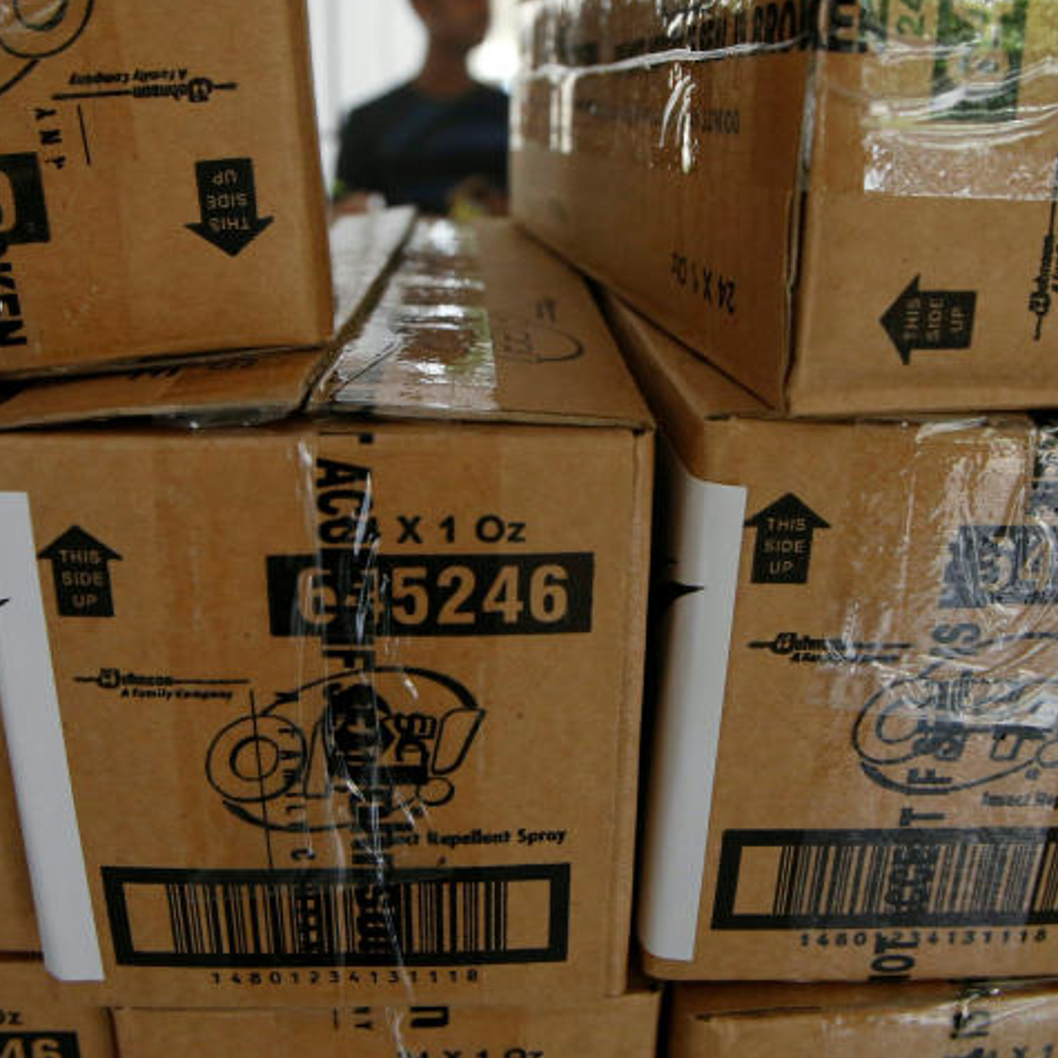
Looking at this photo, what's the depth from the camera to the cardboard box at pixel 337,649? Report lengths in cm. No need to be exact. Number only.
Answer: 30
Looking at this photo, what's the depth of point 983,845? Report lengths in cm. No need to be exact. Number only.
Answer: 32
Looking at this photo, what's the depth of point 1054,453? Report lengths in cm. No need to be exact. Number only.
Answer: 29
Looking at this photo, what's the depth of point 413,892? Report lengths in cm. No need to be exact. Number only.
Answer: 32
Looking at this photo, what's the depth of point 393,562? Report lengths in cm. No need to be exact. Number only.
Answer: 29
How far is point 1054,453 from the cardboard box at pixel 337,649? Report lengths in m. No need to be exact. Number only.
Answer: 0.18
